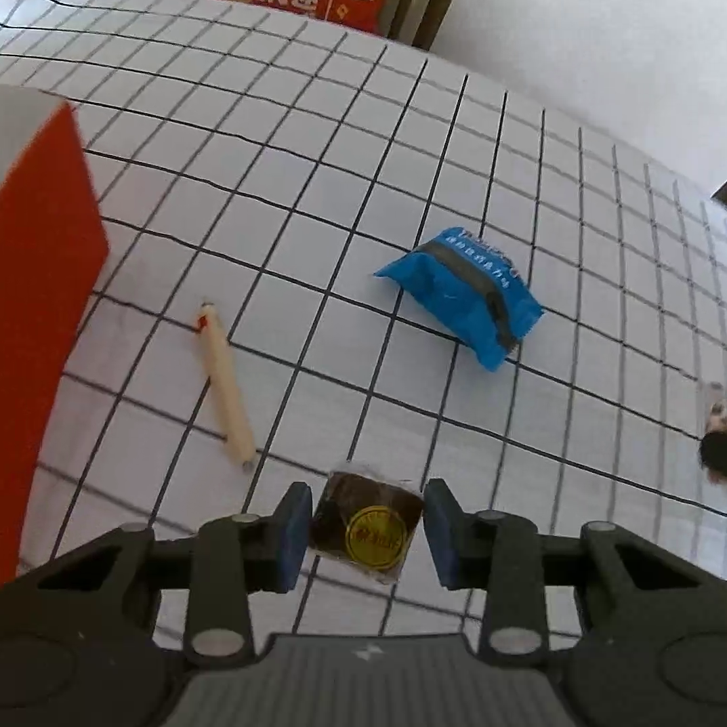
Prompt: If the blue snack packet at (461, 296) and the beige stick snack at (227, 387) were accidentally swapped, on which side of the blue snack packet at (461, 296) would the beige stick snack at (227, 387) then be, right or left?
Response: right

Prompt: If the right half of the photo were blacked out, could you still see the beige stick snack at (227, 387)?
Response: yes

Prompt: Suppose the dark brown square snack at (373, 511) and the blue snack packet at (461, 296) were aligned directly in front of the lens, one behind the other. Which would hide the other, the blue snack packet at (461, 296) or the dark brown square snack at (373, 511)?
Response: the dark brown square snack

